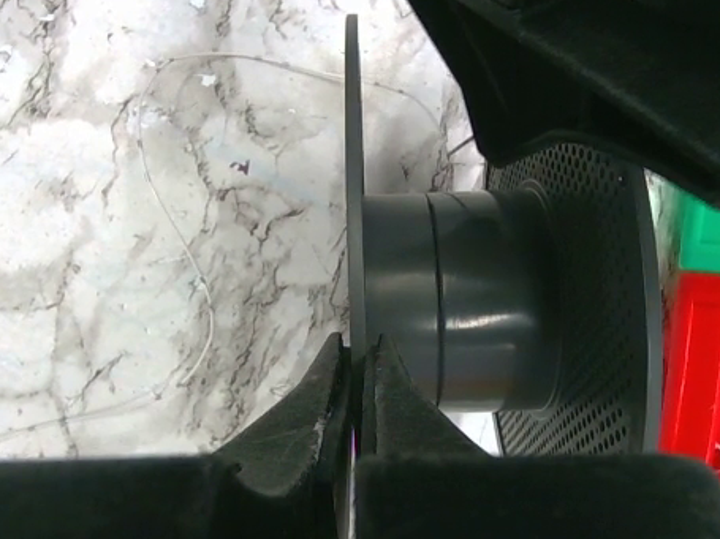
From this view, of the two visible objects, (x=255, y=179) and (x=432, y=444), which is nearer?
(x=432, y=444)

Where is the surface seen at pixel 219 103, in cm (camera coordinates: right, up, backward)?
(-7.0, 8.3, -31.5)

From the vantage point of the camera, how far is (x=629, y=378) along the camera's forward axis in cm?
14.0

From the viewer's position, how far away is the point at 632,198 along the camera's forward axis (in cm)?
13.5

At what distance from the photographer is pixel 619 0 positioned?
0.357 ft

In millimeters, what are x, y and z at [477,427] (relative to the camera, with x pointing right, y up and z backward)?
(66, -88, -343)

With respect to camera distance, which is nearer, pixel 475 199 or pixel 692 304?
pixel 475 199

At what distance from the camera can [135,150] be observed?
0.308 meters

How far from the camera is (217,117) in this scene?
315 millimetres

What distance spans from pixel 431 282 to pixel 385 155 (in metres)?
0.156

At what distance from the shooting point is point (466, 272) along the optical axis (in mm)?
190

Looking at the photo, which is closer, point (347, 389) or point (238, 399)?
point (347, 389)

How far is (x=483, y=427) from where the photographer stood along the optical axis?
1.128 ft

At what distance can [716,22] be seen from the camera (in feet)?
0.540

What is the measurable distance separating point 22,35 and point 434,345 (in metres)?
0.250

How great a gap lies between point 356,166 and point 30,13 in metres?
0.243

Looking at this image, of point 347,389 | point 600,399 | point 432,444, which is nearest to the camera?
point 432,444

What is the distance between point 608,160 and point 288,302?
206mm

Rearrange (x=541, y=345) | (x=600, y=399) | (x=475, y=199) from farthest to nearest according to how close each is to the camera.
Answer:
(x=475, y=199)
(x=541, y=345)
(x=600, y=399)

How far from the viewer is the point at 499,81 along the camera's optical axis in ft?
0.508

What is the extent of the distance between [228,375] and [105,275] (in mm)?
77

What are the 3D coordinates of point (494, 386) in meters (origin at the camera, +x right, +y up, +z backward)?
(0.043, -0.037, -0.195)

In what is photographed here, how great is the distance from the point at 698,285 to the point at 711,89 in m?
0.275
